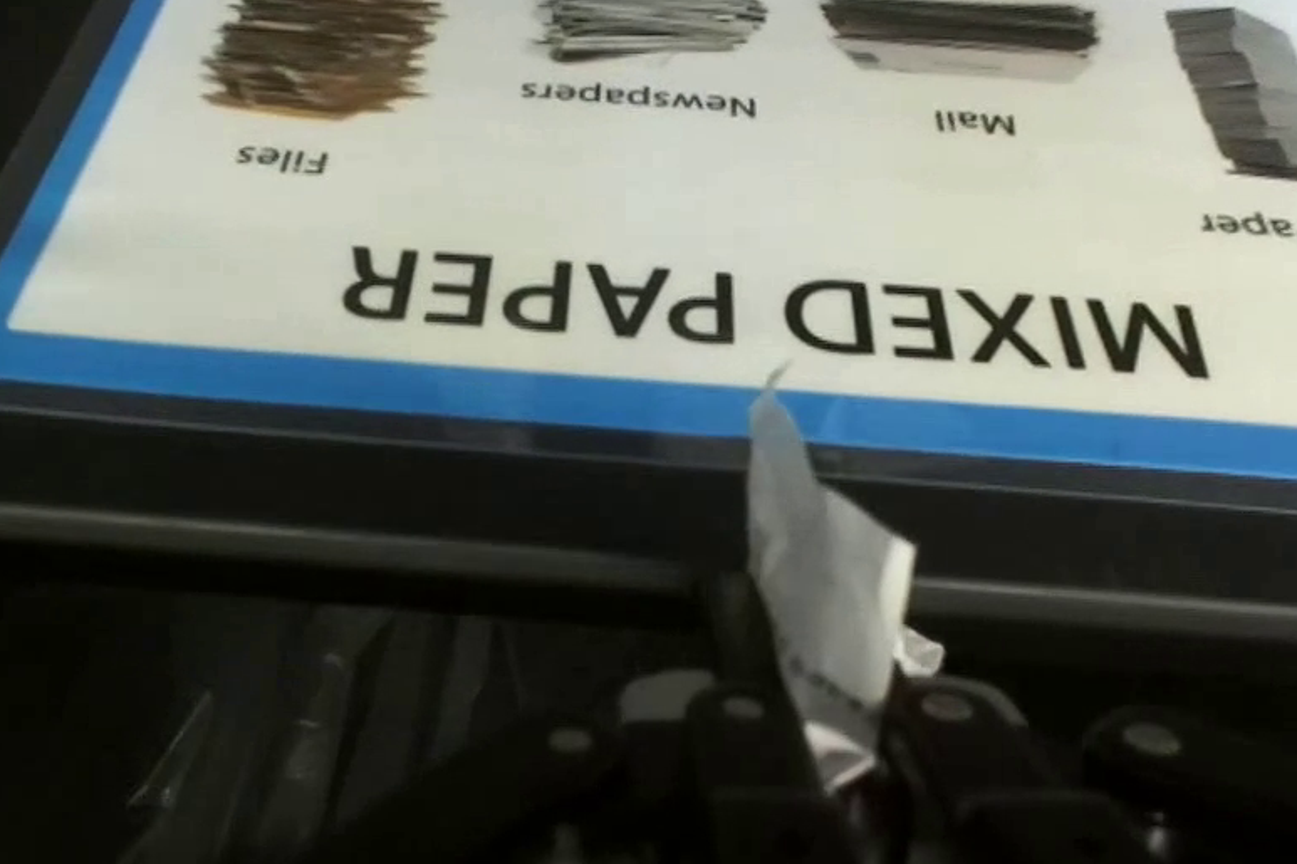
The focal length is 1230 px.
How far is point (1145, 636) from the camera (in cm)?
18.1
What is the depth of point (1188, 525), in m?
0.187
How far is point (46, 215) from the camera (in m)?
0.220
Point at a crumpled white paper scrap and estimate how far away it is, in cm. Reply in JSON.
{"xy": [836, 577], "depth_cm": 14.8}
